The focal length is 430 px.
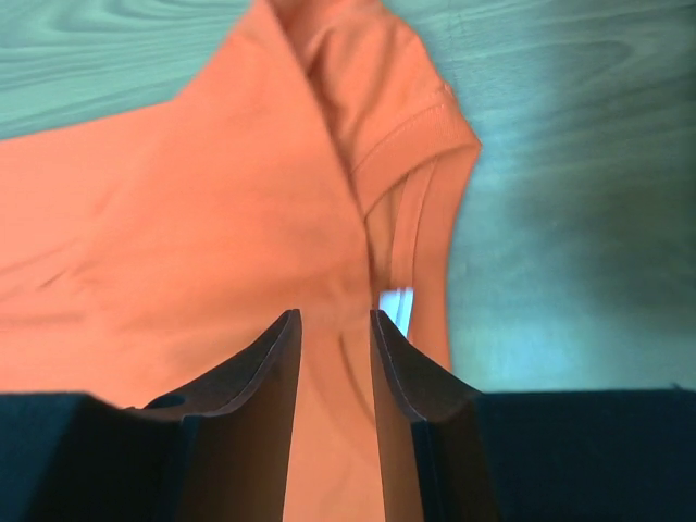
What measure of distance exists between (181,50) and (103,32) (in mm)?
46

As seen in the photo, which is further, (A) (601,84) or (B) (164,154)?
(B) (164,154)

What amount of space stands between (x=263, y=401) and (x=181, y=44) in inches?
8.14

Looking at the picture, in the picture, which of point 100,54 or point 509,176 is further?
point 100,54

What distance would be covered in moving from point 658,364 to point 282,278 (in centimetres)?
19.4

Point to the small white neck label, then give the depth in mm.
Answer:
(399, 308), 217 mm

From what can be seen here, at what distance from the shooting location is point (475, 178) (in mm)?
206

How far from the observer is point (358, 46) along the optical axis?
0.204 m

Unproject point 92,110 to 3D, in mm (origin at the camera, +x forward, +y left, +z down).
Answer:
(235, 144, -85)

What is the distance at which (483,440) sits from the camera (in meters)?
0.033

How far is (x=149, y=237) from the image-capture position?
0.797ft

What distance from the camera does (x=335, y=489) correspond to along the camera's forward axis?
9.87 inches

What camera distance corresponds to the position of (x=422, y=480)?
56 mm

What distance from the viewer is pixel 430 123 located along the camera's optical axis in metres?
0.205

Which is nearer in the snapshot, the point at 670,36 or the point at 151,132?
the point at 670,36

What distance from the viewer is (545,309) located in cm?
21.1

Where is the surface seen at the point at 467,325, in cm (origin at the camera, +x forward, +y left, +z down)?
(21.9, -6.0, 3.2)

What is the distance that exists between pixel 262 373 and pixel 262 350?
1.5 centimetres
